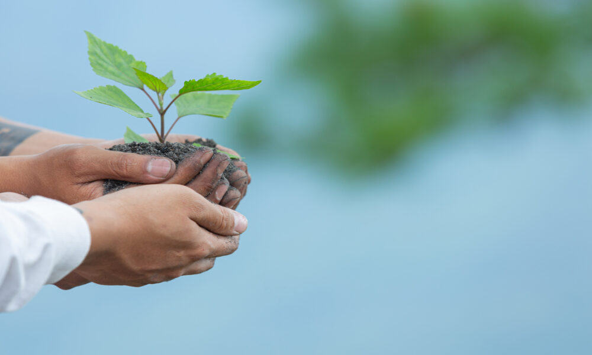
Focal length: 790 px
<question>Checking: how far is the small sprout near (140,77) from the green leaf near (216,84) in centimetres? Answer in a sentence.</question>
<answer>I'd say 7.3 cm.</answer>
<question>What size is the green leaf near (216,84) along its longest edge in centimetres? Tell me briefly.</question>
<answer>Around 7.4 cm, longest side.</answer>
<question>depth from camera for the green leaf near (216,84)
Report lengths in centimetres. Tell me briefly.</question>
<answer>Somewhere near 73.6 cm.</answer>
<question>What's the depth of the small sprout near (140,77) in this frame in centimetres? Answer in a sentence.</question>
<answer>It's roughly 74.1 cm from the lens.</answer>
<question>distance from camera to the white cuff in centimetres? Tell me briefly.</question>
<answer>60.4 cm, roughly.</answer>
